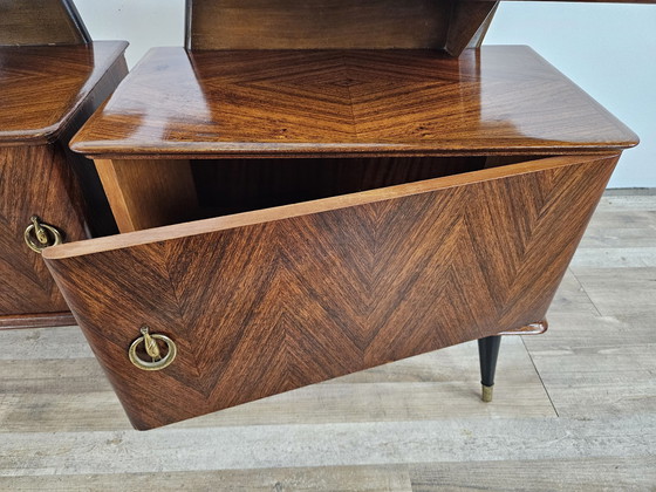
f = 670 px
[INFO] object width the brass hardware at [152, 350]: 5 cm
